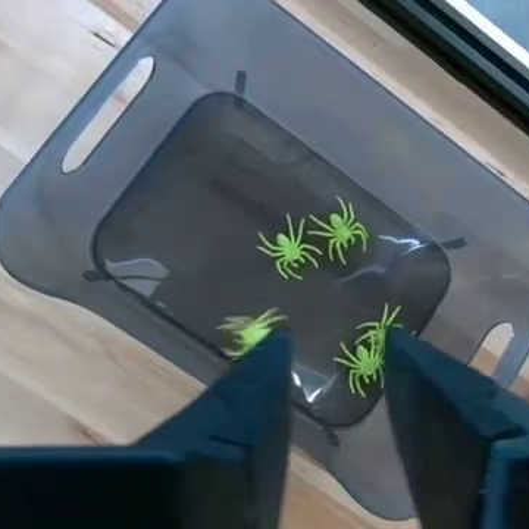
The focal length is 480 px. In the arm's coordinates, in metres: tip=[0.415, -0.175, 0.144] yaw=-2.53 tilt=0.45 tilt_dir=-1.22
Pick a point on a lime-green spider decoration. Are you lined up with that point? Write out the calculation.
Lime-green spider decoration: pixel (288, 250)
Where the gripper would land: (282, 320)
Gap right in the picture ≈ 0.003 m
Gap up in the picture ≈ 0.037 m
Picture right, in the arm's axes = (cos(yaw), sin(yaw)) = (cos(-2.53), sin(-2.53)) = (-0.819, -0.574)
Picture up, in the arm's axes = (-sin(yaw), cos(yaw)) = (0.574, -0.819)
Move = gap right × picture right + gap up × picture up = 0.003 × (-0.819, -0.574) + 0.037 × (0.574, -0.819) = (0.019, -0.032) m
Goal = tip + move = (0.415, -0.175) + (0.019, -0.032) = (0.434, -0.207) m
Length of the move = √(0.019² + (-0.032)²) = 0.037 m
Lined up (within 0.02 m)? 0.037 ≥ 0.02, so no
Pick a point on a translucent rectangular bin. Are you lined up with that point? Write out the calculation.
Translucent rectangular bin: pixel (259, 141)
Where the gripper would land: (282, 320)
Gap right in the picture ≈ -0.013 m
Gap up in the picture ≈ 0.096 m
Picture right, in the arm's axes = (cos(yaw), sin(yaw)) = (cos(-2.53), sin(-2.53)) = (-0.819, -0.574)
Picture up, in the arm's axes = (-sin(yaw), cos(yaw)) = (0.574, -0.819)
Move = gap right × picture right + gap up × picture up = -0.013 × (-0.819, -0.574) + 0.096 × (0.574, -0.819) = (0.066, -0.071) m
Goal = tip + move = (0.415, -0.175) + (0.066, -0.071) = (0.481, -0.246) m
Length of the move = √(0.066² + (-0.071)²) = 0.097 m
Lined up (within 0.02 m)? 0.097 ≥ 0.02, so no
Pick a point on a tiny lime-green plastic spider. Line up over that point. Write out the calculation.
Tiny lime-green plastic spider: pixel (365, 362)
Where the gripper would land: (282, 320)
Gap right in the picture ≈ 0.046 m
Gap up in the picture ≈ -0.023 m
Picture right, in the arm's axes = (cos(yaw), sin(yaw)) = (cos(-2.53), sin(-2.53)) = (-0.819, -0.574)
Picture up, in the arm's axes = (-sin(yaw), cos(yaw)) = (0.574, -0.819)
Move = gap right × picture right + gap up × picture up = 0.046 × (-0.819, -0.574) + (-0.023) × (0.574, -0.819) = (-0.051, -0.008) m
Goal = tip + move = (0.415, -0.175) + (-0.051, -0.008) = (0.364, -0.183) m
Length of the move = √((-0.051)² + (-0.008)²) = 0.052 m
Lined up already (within 0.02 m)? 0.052 ≥ 0.02, so no
